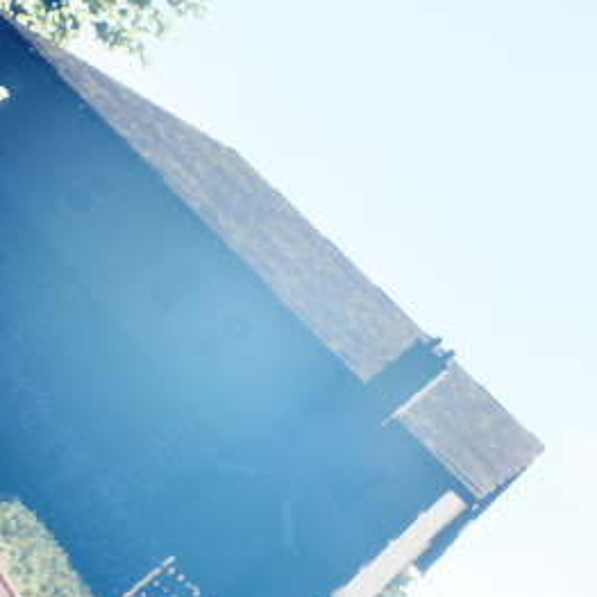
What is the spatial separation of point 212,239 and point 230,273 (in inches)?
40.3

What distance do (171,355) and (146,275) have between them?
248 centimetres

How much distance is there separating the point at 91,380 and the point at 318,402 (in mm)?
5656

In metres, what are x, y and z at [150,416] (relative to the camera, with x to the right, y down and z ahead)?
(-3.55, 2.93, 17.70)

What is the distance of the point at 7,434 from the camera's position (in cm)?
1448

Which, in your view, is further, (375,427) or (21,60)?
(21,60)

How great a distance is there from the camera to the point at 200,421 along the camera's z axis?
17.6m

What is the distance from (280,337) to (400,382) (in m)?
3.39

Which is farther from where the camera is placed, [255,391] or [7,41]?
[7,41]

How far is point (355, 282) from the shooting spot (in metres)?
24.0

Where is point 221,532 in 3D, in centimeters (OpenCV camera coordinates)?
(-168, 517, 1562)

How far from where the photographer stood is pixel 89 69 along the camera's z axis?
2538 cm

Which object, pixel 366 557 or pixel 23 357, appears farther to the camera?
pixel 23 357

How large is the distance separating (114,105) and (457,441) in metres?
14.8

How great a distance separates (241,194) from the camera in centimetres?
2434

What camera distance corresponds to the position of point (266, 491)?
16.0 metres

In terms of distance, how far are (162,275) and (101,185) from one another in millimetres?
6633

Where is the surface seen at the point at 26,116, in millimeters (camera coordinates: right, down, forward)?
(-7936, -5200, 22617)

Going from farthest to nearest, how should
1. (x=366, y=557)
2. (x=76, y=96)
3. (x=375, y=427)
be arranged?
(x=76, y=96) → (x=375, y=427) → (x=366, y=557)

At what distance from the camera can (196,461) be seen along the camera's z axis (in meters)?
17.1

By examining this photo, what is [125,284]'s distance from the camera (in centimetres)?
1959

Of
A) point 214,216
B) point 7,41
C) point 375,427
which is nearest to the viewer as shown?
point 375,427

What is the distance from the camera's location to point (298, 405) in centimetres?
1805
